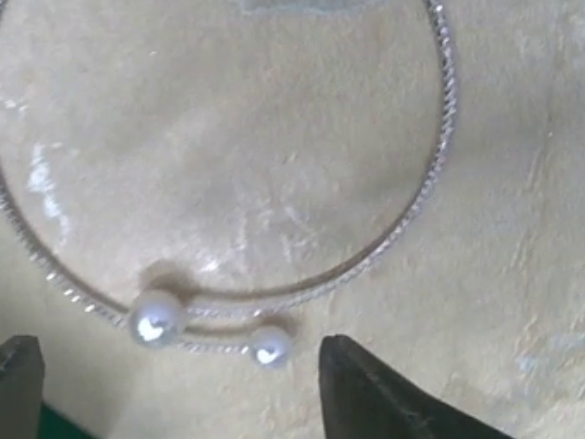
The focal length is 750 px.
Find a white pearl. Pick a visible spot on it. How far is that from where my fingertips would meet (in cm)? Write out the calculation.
Where the fingertips would meet: pixel (179, 350), depth ~ 15.0 cm
White pearl: pixel (155, 314), depth ~ 18.9 cm
Ahead = object depth - fingertip depth = 18.9 - 15.0 = 3.9 cm
Right of the fingertips ~ -0.6 cm
Down from the fingertips ~ -0.5 cm
Straight-line distance = sqrt(ahead**2 + right**2 + down**2) = sqrt(3.9**2 + (-0.6)**2 + (-0.5)**2) = 4.0 cm
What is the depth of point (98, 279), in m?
0.20
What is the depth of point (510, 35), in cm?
15.3
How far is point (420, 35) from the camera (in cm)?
15.6
